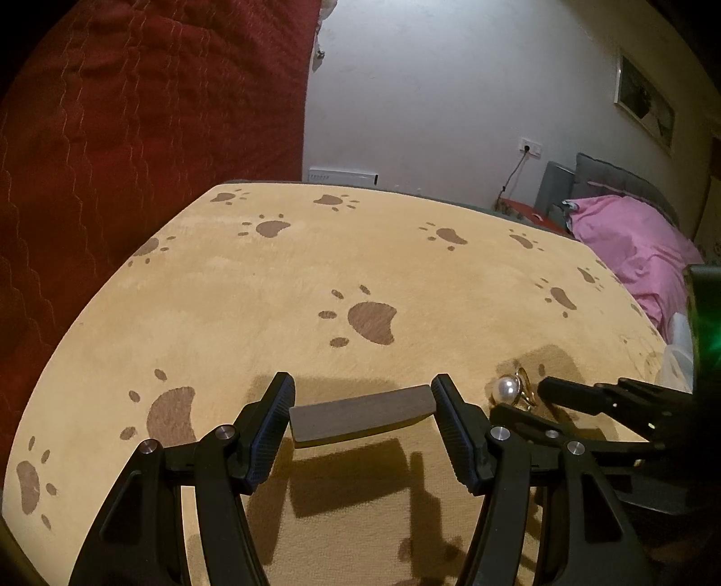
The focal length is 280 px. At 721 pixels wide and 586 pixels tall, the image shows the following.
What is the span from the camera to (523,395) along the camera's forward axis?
0.495 feet

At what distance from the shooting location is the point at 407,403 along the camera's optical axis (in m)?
0.103

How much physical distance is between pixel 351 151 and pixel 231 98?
1129 mm

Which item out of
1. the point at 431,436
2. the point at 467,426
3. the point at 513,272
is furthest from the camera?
the point at 513,272

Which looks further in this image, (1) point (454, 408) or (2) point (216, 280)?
(2) point (216, 280)

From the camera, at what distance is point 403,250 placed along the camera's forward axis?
29.6 centimetres

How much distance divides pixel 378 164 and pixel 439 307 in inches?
59.22

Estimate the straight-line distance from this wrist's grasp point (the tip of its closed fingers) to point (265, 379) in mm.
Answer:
67

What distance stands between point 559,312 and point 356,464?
0.870ft

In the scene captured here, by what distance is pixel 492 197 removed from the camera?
155.8 cm

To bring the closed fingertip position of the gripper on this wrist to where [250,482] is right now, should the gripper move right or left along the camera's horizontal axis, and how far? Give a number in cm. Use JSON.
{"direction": "left", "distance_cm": 3.1}

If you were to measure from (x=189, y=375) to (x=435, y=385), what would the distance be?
148mm

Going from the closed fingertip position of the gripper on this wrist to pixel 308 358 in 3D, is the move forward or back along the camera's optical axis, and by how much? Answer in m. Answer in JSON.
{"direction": "forward", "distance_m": 0.047}

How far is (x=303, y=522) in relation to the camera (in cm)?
10.1

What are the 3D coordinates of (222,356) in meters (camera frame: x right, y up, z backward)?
(-0.092, -0.033, -0.167)

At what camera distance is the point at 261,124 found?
25.38 inches

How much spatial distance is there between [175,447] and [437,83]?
1.752 meters

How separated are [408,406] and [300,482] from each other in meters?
0.071

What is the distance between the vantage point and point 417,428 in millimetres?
148

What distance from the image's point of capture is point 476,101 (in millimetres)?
1185

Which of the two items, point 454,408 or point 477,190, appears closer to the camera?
point 454,408

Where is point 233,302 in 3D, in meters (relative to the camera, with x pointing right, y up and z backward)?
(-0.102, 0.003, -0.206)

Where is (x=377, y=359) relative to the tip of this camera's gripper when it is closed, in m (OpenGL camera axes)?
(0.011, -0.001, -0.053)

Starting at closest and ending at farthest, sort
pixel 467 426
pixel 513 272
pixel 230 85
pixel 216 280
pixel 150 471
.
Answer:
1. pixel 150 471
2. pixel 467 426
3. pixel 216 280
4. pixel 513 272
5. pixel 230 85

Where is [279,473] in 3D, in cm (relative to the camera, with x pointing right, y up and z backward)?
(-4.2, -8.5, -11.9)

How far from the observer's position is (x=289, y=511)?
10.4 centimetres

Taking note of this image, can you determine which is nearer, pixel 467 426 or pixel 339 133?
pixel 467 426
